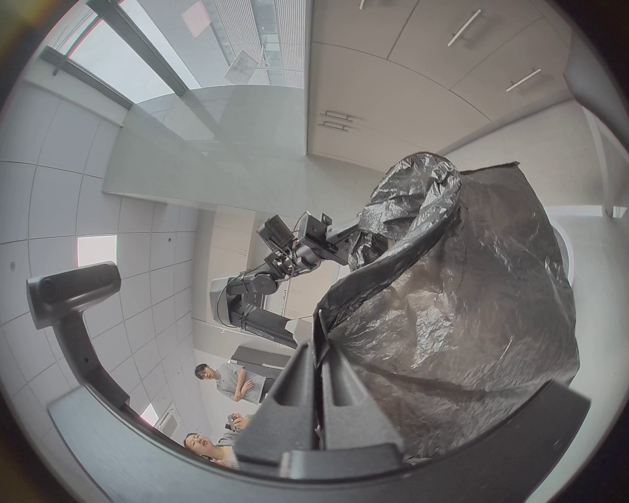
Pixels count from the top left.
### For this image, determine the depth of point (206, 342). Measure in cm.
296.2 cm

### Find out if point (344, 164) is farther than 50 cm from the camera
yes

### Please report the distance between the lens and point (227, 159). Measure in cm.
99.0 cm

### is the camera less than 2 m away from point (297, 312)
no

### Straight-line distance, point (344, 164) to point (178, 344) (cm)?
382.3 cm

